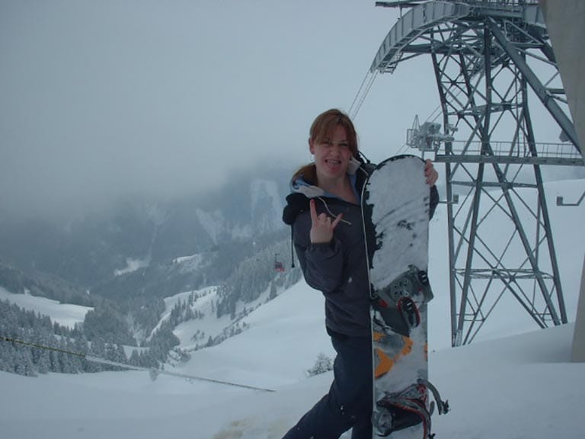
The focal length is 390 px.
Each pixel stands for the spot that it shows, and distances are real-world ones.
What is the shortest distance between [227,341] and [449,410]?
67.2 m

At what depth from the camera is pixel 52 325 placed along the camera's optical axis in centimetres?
5434

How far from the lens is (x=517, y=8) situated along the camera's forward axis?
7.42 m

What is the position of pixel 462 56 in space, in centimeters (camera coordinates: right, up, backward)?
(366, 350, -843)

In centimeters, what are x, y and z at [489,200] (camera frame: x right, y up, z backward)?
(2534, 240, -5041)

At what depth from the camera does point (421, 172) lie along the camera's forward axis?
209cm

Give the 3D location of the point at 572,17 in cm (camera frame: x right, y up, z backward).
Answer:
(240, 173, -336)

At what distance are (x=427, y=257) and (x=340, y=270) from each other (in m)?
0.63

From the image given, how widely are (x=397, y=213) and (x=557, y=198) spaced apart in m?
7.97

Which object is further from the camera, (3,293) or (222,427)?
(3,293)

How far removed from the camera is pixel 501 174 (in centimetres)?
835

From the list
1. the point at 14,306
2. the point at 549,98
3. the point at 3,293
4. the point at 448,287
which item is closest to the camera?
the point at 549,98

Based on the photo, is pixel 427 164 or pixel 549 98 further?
pixel 549 98

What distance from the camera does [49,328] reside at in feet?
166

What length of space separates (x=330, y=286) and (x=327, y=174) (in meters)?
0.53

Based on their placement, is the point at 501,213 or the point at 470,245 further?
the point at 501,213

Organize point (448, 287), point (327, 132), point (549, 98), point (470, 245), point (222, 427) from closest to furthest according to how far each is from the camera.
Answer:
1. point (327, 132)
2. point (222, 427)
3. point (549, 98)
4. point (470, 245)
5. point (448, 287)

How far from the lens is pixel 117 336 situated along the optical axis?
6306cm

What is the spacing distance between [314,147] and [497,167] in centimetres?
765

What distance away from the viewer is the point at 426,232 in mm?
2127

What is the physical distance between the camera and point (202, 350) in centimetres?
6256

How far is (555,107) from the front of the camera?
6305 millimetres

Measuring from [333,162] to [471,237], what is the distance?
23.1ft
